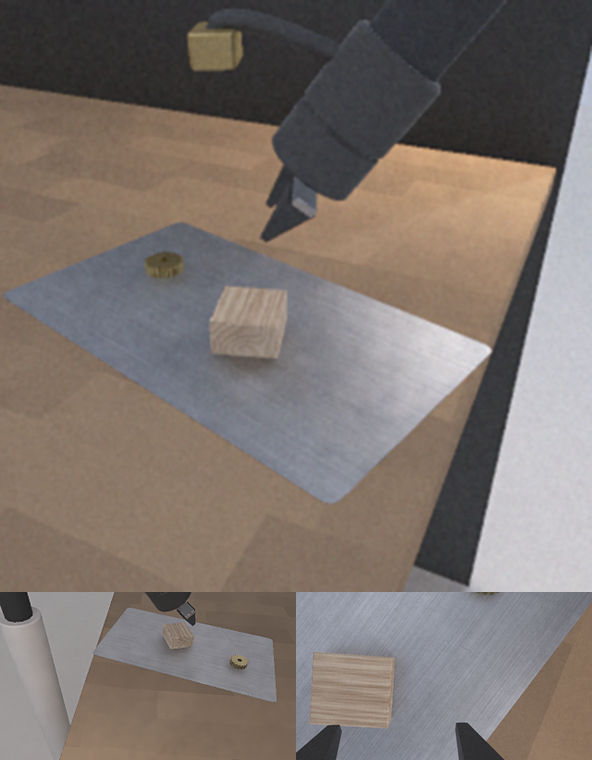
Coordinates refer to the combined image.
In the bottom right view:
<question>Is the spot at x=340, y=651 in front of the block located at x=351, y=690, as seen from the camera?</question>
<answer>Nope.</answer>
<question>I need to know: is the spot at x=449, y=721 over 38 cm from the camera?</question>
<answer>Nope.</answer>
<question>How far from the spot at x=340, y=651 is the block located at x=351, y=690 in centimetres? Number only.</question>
<answer>4.3</answer>
<question>I'm wondering how far the spot at x=569, y=607 is from the spot at x=449, y=721. [centimetres] Number only.</question>
<answer>13.5</answer>
<question>Estimate depth: the spot at x=311, y=596. [centimetres] Number only.</question>
<answer>17.6</answer>
<question>If I'm looking through this camera, how far away is the spot at x=569, y=607 in centimetres? Number only.</question>
<answer>20.5</answer>
<question>How much distance lies between the spot at x=311, y=596 and the spot at x=431, y=656, point to point in centimetres? Number only.</question>
<answer>10.6</answer>
